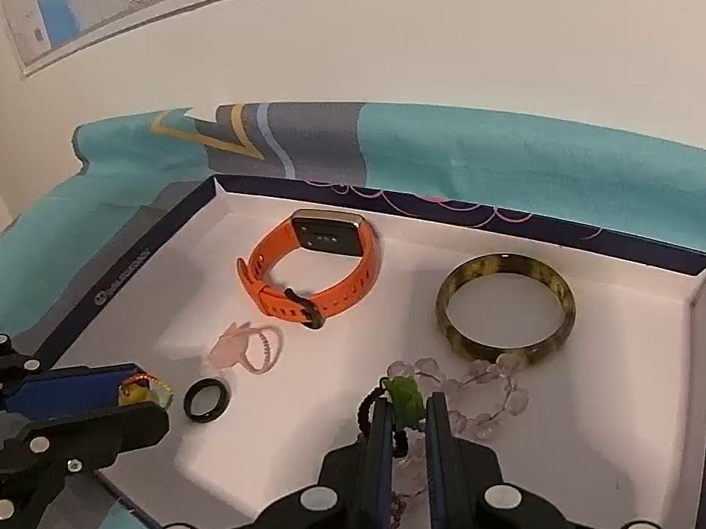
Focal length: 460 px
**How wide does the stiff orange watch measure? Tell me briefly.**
To grasp the stiff orange watch, the gripper must open about 68 mm.

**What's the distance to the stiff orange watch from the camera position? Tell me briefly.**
The stiff orange watch lies at roughly 234 mm from the camera.

